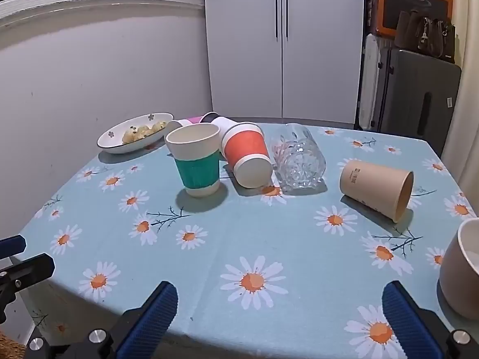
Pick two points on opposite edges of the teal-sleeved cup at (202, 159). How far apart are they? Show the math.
Physical size: about 6.0 cm
Endpoints: (175, 163), (219, 157)
Size in pixels = sqrt((219 - 175)^2 + (163 - 157)^2) = 44 px
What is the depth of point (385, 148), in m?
0.485
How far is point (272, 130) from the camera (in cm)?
53.8
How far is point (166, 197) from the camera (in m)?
0.360
